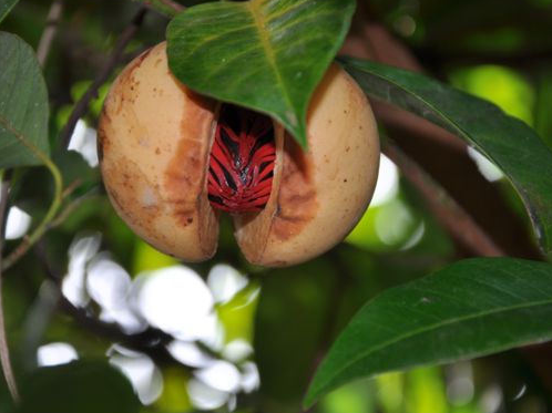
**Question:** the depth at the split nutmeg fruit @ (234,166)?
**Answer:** 41.2 centimeters.

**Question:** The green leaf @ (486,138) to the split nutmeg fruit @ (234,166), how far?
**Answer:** 6.7 centimeters.

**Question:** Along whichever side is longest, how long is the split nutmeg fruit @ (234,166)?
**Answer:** 7.0 centimeters.

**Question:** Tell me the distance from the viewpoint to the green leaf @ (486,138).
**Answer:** 40.4 centimeters.

